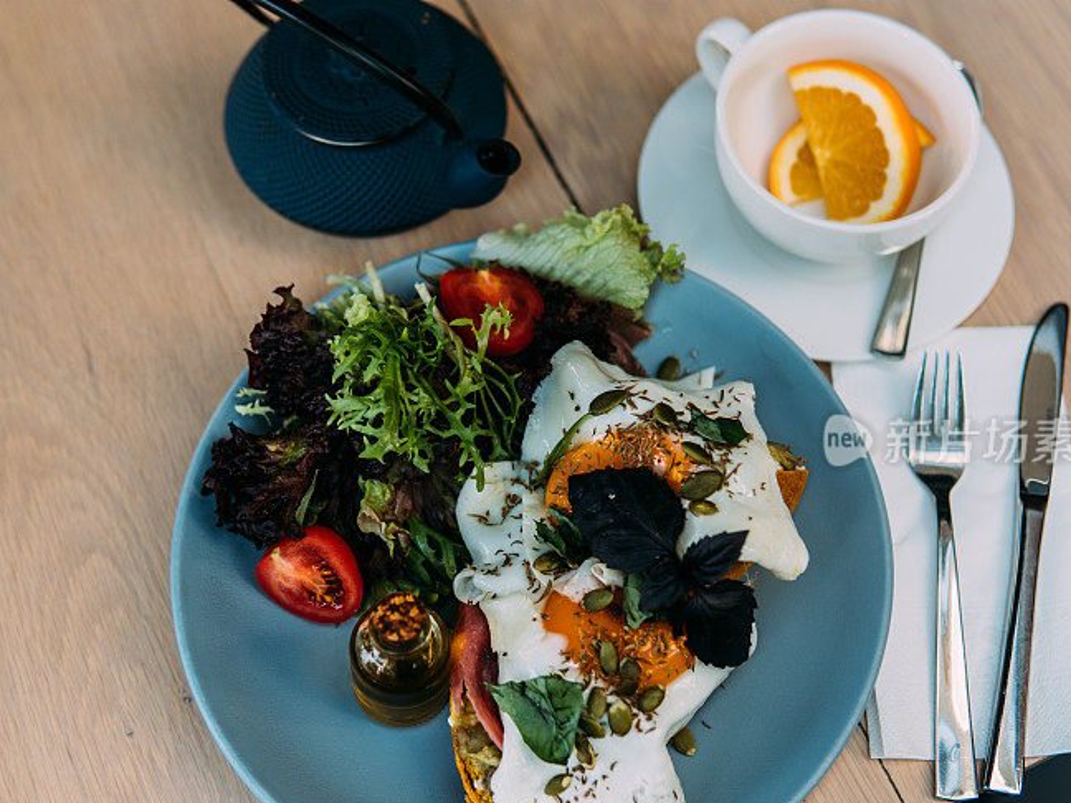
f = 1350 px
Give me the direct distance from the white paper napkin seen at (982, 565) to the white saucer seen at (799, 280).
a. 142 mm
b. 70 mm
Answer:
a
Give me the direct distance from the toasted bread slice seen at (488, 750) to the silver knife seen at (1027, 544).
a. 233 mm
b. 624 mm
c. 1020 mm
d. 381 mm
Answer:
a
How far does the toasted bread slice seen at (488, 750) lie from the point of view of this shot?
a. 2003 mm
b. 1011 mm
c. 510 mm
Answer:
c
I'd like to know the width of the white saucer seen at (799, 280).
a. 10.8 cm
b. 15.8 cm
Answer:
b
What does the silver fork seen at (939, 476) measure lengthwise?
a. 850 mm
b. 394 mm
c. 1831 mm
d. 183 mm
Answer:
d
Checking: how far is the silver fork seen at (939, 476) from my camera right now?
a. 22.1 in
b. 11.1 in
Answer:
a
